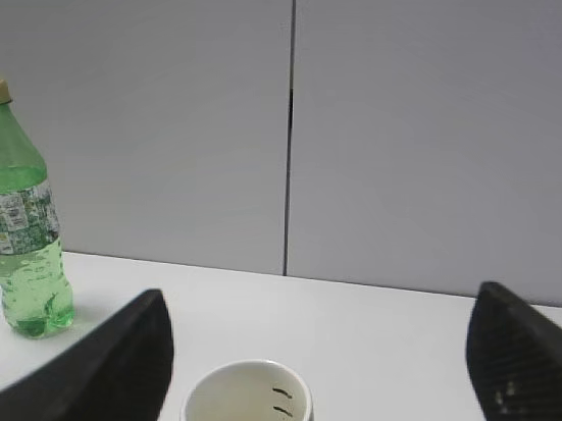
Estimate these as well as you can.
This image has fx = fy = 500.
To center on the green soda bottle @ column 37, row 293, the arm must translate left.
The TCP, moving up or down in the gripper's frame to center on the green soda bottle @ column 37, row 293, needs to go 0.177 m down.
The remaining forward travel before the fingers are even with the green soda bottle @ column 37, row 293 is 0.305 m.
